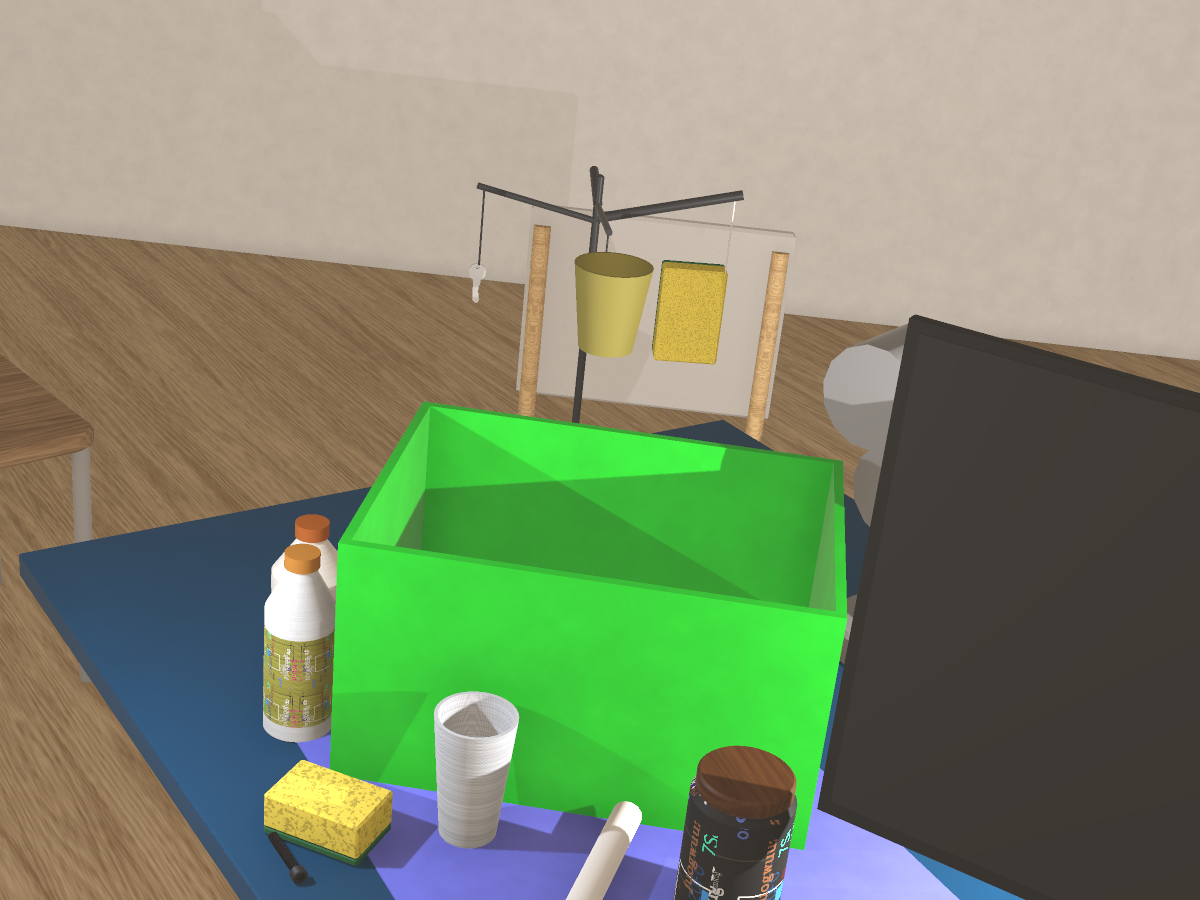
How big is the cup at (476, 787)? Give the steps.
Real size ≈ 12.2 cm
Edges: (476, 692), (476, 847)
Size in the image = 847 − 692 = 155 px
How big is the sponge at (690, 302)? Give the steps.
Real size ≈ 11.7 cm
Edges: (683, 361), (695, 262)
Size in the image = √((695 − 683)² + (361 − 262)²) = 100 px
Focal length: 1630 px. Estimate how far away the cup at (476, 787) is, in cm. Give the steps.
Depth = focal length × real size / size in the image = 1630 × 12.2 / 155 = 128.3 cm
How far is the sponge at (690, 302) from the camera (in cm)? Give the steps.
Depth = focal length × real size / size in the image = 1630 × 11.7 / 100 = 190.7 cm
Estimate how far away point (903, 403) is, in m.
1.042
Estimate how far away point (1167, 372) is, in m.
4.709
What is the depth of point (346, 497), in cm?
184.3
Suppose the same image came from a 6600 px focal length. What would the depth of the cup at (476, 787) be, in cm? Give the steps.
Depth = focal length × real size / size in the image = 6600 × 12.2 / 155 = 519.5 cm
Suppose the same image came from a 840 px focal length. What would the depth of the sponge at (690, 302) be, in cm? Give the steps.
Depth = focal length × real size / size in the image = 840 × 11.7 / 100 = 98.3 cm
